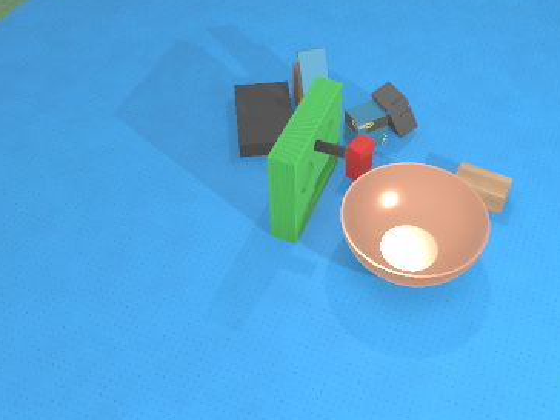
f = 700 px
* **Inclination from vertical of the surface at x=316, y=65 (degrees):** 32°
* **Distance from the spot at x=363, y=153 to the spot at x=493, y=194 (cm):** 18.9 centimeters
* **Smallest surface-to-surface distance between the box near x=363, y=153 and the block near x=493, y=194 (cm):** 12.0 centimeters
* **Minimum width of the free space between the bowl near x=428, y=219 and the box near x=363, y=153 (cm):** 4.2 centimeters
